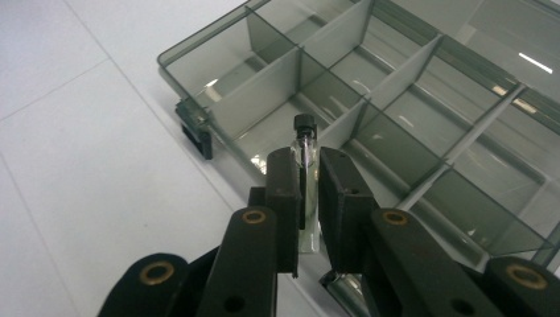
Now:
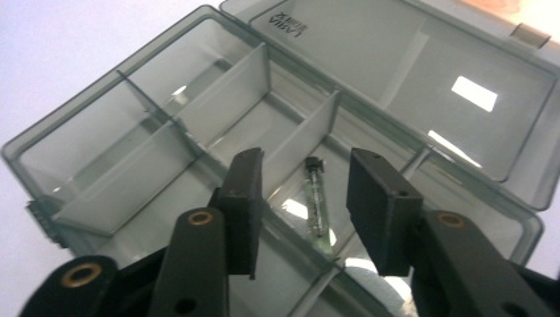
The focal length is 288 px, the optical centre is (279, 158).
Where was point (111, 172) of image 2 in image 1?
[250, 81]
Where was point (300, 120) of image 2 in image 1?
[389, 70]
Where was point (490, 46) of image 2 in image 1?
out of view
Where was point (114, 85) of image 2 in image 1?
[241, 18]
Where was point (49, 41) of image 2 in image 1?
out of view
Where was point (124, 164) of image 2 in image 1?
[259, 77]
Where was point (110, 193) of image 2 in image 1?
[242, 102]
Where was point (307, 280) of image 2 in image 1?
[396, 196]
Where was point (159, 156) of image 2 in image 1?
[278, 79]
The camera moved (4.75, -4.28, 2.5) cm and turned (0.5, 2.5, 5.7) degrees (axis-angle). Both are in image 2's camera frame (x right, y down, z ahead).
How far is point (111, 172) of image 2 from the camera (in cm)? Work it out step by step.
Same point in image 1: (250, 81)
Lens distortion: small
With the camera's turn undone = (250, 81) rotated by (-0.5, -2.5, -5.7) degrees = (230, 87)
Parallax in x = 230 - 111 = 119 px
Pixels from centre = 230 - 279 = -49 px
Depth = (focal length · move right - pixels from centre · move ahead) / parallax = (288 · 4.75 - (-49) · 2.5) / 119 = (1368 - (-122.5)) / 119 = 1490.5 / 119 = 12.5 cm
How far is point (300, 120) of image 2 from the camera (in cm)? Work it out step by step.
Same point in image 1: (389, 70)
Lens distortion: small
With the camera's turn undone = (389, 70) rotated by (-0.5, -2.5, -5.7) degrees = (366, 64)
Parallax in x = 366 - 300 = 66 px
Pixels from centre = 366 - 279 = 87 px
Depth = (focal length · move right - pixels from centre · move ahead) / parallax = (288 · 4.75 - 87 · 2.5) / 66 = (1368 - 217.5) / 66 = 1150.5 / 66 = 17.4 cm
